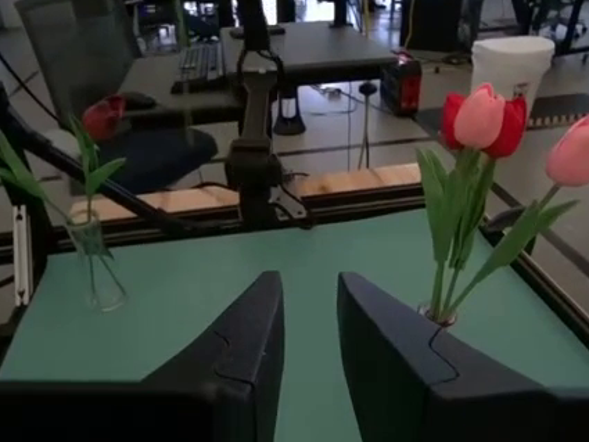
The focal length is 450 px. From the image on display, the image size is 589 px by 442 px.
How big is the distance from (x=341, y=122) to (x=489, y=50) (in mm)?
1030

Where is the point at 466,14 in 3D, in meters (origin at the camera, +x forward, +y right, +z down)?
(4.396, 1.652, -1.992)

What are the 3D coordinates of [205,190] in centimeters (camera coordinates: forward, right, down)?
(88.5, -17.6, -6.0)

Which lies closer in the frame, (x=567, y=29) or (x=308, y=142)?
(x=308, y=142)

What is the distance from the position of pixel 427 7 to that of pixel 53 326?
4.59 metres

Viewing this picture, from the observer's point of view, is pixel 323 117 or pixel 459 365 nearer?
pixel 459 365

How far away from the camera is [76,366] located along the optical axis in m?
0.55

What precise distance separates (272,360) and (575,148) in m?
0.30

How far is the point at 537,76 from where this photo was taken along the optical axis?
2.69 metres

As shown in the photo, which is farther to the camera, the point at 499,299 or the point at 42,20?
the point at 42,20

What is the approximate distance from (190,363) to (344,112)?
343.8cm

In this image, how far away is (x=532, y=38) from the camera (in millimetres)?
2730

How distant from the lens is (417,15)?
4.35 m

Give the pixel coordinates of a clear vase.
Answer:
(100, 269)

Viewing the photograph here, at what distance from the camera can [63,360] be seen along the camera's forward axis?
21.83 inches

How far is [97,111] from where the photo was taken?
439mm

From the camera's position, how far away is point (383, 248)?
2.372ft

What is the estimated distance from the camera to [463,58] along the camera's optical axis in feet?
14.23
